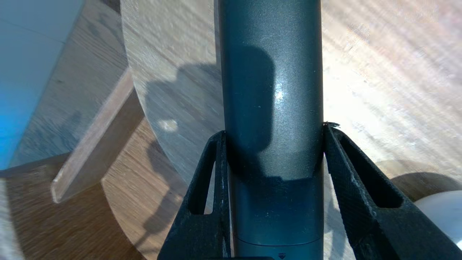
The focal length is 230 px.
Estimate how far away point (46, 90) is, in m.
0.751
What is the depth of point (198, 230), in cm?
7.1
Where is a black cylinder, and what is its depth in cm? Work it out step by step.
Position in the image: (270, 28)
Endpoints: (225, 130), (321, 128)
Apparent span = sqrt((321 - 225)^2 + (130 - 128)^2) = 96 px
Real span ≈ 4.5 cm
Depth = focal length * real span / apparent span = 230 * 4.5 / 96 = 10.8 cm
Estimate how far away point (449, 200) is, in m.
0.124
